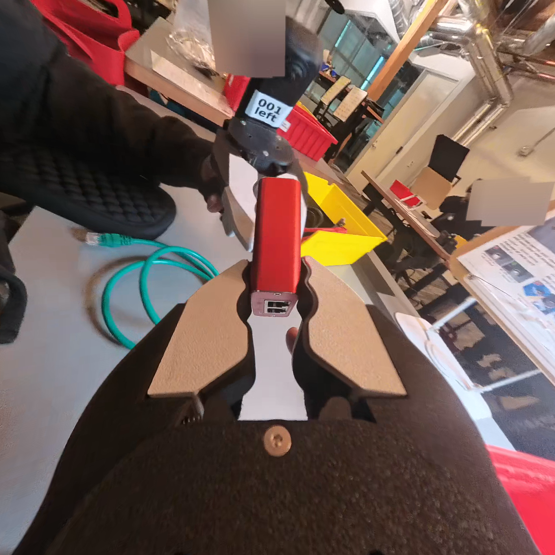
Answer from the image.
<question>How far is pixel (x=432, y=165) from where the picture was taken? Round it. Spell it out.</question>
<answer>One hundred eighty-nine centimetres</answer>
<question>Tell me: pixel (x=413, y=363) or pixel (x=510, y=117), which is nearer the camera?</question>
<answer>Pixel (x=413, y=363)</answer>
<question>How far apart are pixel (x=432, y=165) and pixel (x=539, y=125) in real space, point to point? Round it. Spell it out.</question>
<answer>Three hundred forty-seven centimetres</answer>
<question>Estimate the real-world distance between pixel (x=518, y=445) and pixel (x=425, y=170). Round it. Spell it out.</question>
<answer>Two hundred two centimetres</answer>
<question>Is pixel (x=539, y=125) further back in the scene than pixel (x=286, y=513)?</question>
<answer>Yep</answer>
